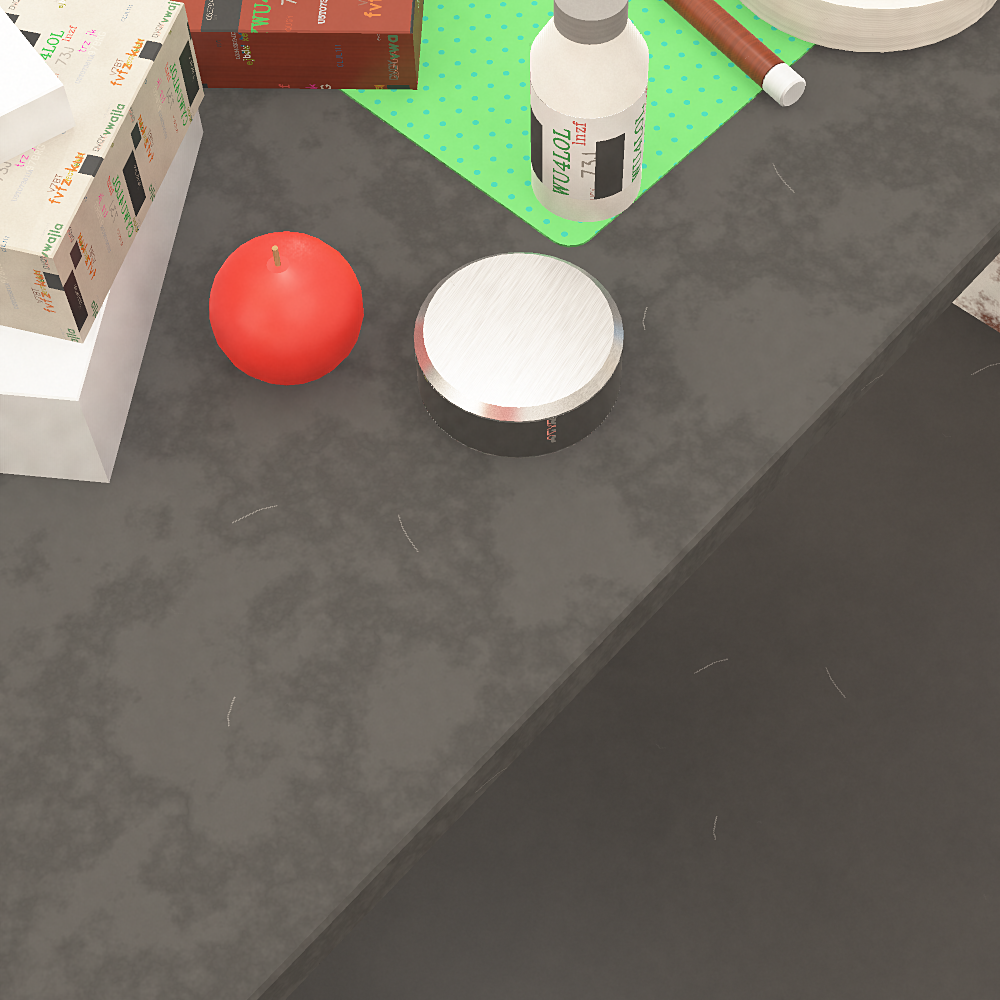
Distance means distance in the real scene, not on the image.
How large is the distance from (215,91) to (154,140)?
0.135 meters

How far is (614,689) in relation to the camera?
4.995ft

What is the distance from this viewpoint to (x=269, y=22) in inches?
33.18

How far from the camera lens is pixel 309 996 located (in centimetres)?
139.6

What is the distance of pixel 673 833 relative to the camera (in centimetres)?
145.7

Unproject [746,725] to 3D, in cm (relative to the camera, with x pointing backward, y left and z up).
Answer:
(-150.4, -19.8, -18.1)

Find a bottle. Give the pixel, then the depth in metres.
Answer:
(588, 110), 0.766 metres

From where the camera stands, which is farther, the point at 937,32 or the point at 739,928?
the point at 739,928

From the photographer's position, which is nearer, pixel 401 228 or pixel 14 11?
pixel 14 11

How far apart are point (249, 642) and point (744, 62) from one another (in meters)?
0.358

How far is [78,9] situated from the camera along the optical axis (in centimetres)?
74.3

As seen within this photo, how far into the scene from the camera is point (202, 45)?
0.849 metres

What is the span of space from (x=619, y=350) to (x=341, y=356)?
0.371ft

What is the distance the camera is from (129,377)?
77.7 cm

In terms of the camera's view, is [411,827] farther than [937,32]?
No

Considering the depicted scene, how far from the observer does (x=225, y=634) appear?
2.379 feet

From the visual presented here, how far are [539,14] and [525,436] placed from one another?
0.833 feet

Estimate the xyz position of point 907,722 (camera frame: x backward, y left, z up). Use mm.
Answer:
(-1502, -327, -178)
